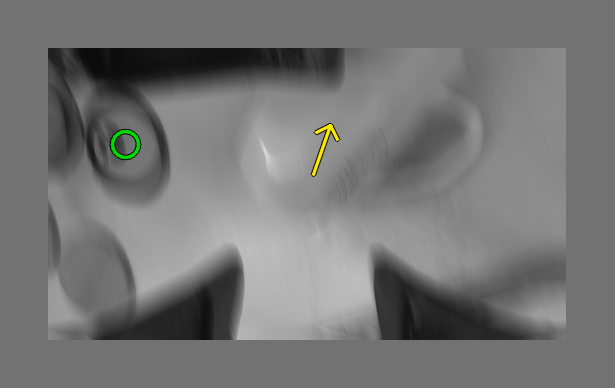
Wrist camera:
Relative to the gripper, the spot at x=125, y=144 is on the left.
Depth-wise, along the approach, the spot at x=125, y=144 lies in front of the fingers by 5.9 inches.
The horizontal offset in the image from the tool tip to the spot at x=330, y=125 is 0.4 inches right.
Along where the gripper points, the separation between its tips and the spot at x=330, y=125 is 1.9 inches.
